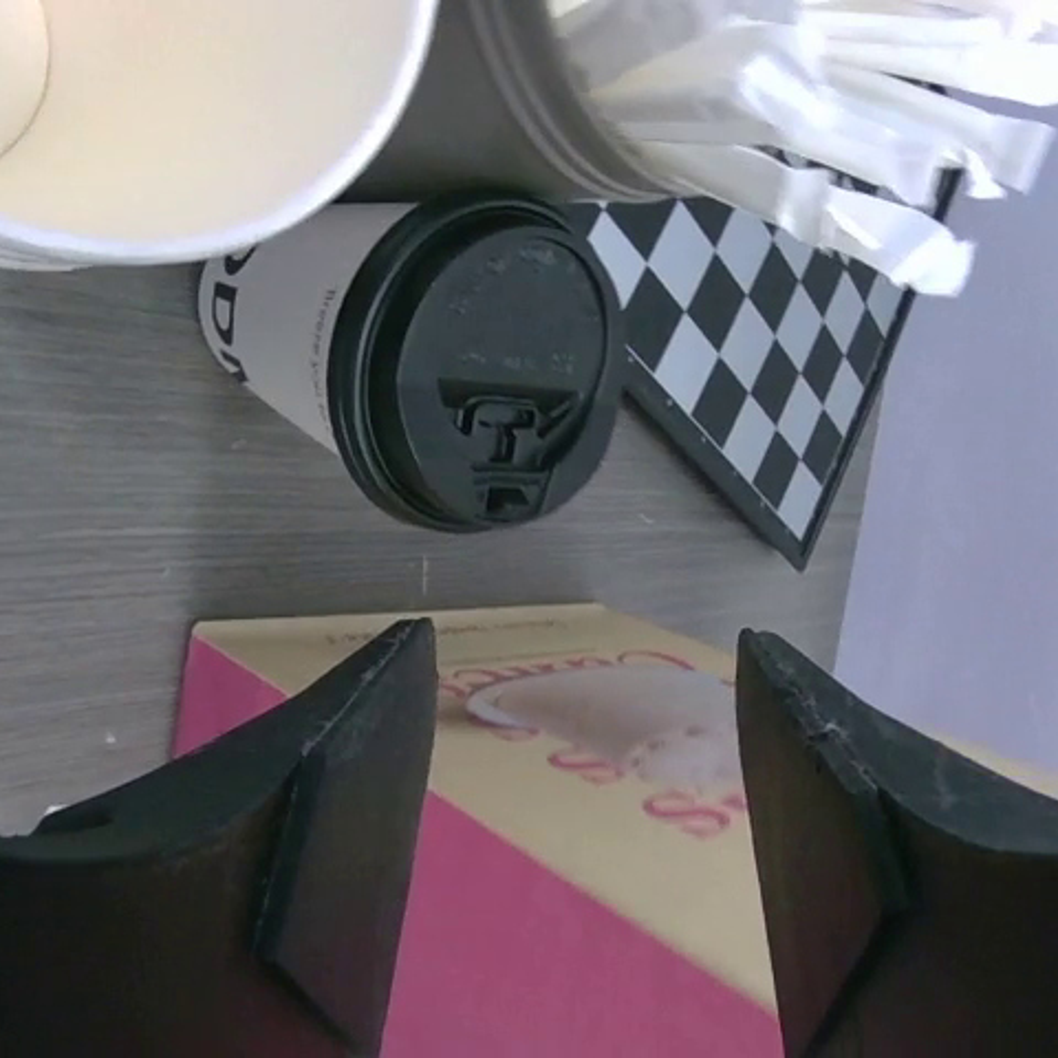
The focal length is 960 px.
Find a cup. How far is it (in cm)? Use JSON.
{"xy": [415, 325], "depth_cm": 21.6}
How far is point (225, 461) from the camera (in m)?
0.317
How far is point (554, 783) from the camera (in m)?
0.246
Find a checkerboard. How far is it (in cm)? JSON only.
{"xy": [765, 320], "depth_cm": 49.9}
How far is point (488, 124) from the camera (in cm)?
21.6
